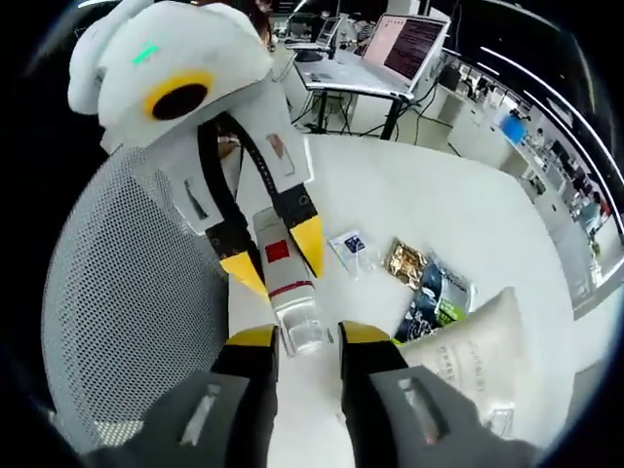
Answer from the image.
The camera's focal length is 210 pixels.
### Say the depth of the spot at (176, 294). (in centimetres) Digits only.
20.4

### From the camera, how far is the spot at (415, 187)? (in centimetres) Digits only.
36.7

### If you stretched a string from the spot at (224, 223) straight to the spot at (273, 188), how long would it be? (in centimetres) Digits only.
3.6

### Give the 3D distance separating the spot at (273, 227) and the spot at (176, 294). (in centimetres) Digits only.
16.6

### Say which is more distant from the camera: the spot at (310, 220) or the spot at (273, 227).
spot at (273, 227)

### Give me the range from the camera to the spot at (224, 223). (in centimetres) Digits only.
11.5

### Is it the case that the spot at (273, 188) is closer to the camera than the spot at (327, 180)? Yes or no?
Yes

